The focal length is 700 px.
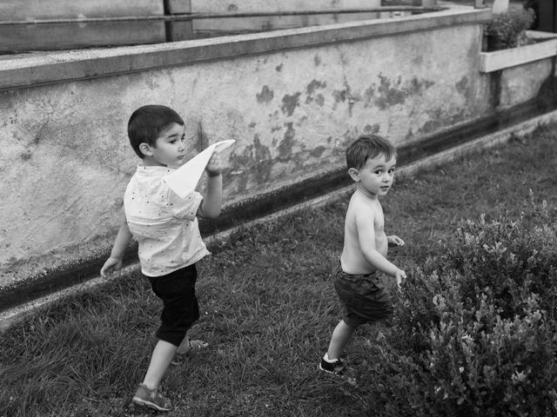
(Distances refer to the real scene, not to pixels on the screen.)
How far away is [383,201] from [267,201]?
99 cm

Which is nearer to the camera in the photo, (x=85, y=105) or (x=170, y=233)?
(x=170, y=233)

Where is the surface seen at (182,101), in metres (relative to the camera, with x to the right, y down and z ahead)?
(-0.63, -0.70, 4.53)

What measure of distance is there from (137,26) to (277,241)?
2141 millimetres

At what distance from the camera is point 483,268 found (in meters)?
2.91

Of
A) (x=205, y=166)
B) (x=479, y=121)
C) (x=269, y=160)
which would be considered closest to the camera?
(x=205, y=166)

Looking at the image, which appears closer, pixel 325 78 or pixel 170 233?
pixel 170 233

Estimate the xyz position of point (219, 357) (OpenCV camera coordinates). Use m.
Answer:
(-0.30, 0.77, 3.58)

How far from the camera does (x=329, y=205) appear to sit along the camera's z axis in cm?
553

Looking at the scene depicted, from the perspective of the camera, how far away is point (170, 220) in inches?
123

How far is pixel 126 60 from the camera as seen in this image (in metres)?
4.14

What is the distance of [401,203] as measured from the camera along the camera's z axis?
5.54m

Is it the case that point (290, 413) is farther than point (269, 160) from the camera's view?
No

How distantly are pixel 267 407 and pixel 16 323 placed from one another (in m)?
1.52

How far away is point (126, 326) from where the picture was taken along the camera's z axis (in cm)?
380

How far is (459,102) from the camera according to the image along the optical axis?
6867 millimetres

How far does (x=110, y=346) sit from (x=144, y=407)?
0.46 m

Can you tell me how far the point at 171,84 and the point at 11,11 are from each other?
59.0 inches

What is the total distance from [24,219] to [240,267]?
137 centimetres

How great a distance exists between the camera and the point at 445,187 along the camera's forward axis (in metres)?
5.89

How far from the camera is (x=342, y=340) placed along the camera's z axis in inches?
134

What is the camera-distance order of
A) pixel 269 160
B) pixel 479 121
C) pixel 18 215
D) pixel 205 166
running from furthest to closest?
pixel 479 121, pixel 269 160, pixel 18 215, pixel 205 166

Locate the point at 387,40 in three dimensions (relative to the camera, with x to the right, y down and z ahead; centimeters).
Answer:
(93, -144, 593)
